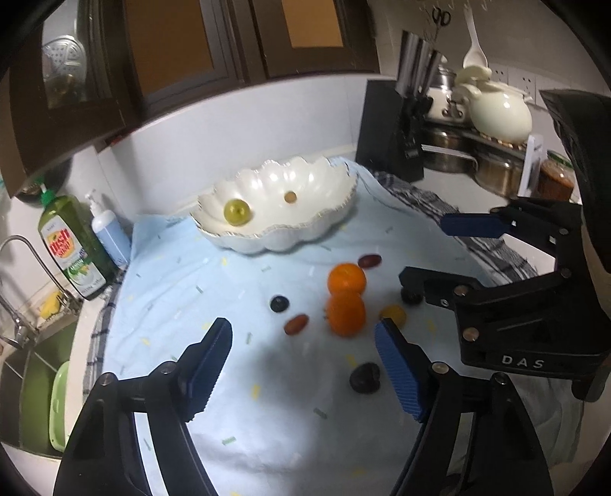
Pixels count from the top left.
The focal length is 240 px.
Question: How wide is the green fruit, so I know how far to open the claw (millimetres)?
Answer: 52 mm.

Question: Estimate the real-world distance between the black knife block at (393, 130) and the white scalloped bowl at (306, 237). Give it in millimetres.
Answer: 293 mm.

Question: Check which of the black knife block and the white scalloped bowl is farther from the camera.
Answer: The black knife block.

Question: What is the true 3D distance from the pump bottle at (111, 233) to the green fruit at (237, 211) (millimetres)?
Answer: 272 mm.

